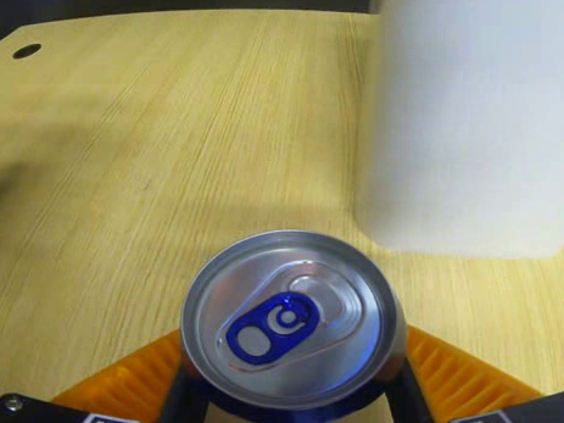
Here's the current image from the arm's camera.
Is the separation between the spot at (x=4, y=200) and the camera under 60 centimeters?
Yep
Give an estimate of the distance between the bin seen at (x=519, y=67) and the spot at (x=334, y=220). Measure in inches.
~6.9 inches
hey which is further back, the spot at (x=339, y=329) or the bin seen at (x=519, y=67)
The bin seen at (x=519, y=67) is further.
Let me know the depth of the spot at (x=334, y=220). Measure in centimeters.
It's about 28.1 centimeters away.
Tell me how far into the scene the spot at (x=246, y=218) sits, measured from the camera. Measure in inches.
It's about 11.1 inches away.
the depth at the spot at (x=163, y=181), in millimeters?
304 millimeters or so.
